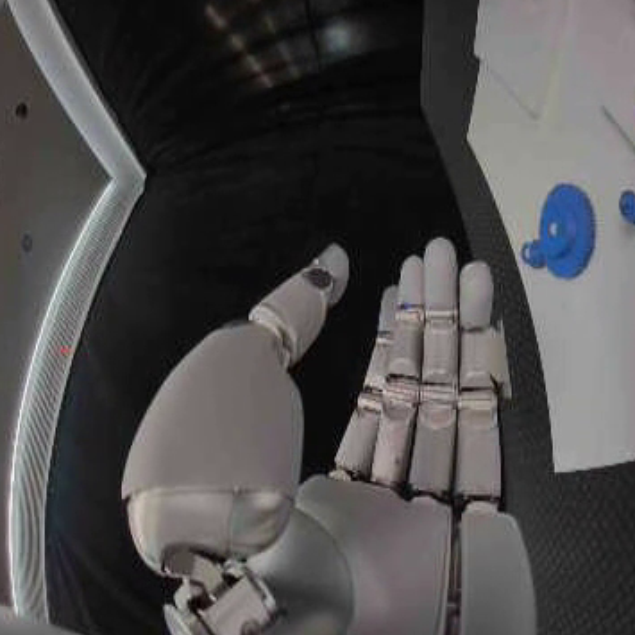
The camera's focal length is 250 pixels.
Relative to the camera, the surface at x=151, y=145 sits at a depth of 126 centimeters.
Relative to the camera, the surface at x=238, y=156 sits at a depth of 120 centimeters.
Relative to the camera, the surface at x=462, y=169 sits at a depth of 35 centimeters.
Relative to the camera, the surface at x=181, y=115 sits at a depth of 113 centimeters.
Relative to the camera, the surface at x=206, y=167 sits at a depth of 126 centimeters.
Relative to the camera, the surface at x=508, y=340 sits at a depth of 24 centimeters.
